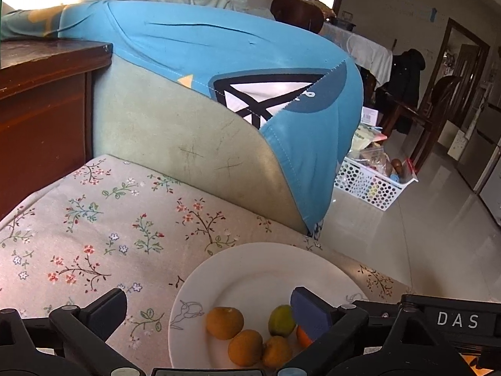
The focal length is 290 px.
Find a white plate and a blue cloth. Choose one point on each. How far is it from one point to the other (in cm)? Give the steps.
White plate: at (254, 278), depth ≈ 26.6 cm
Blue cloth: at (174, 40), depth ≈ 26.0 cm
Gap in the image plane ≈ 26.1 cm
Depth gap = 26.6 − 26.0 = 0.6 cm
Distance = √(gap in the image plane² + depth gap²) = √(26.1² + 0.6²) = 26.1 cm
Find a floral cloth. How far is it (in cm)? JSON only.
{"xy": [116, 223], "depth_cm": 29.1}
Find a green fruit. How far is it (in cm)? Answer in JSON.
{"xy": [282, 323], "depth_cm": 21.9}
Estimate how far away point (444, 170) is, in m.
2.08
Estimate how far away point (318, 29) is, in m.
1.49
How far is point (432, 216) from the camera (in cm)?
123.7
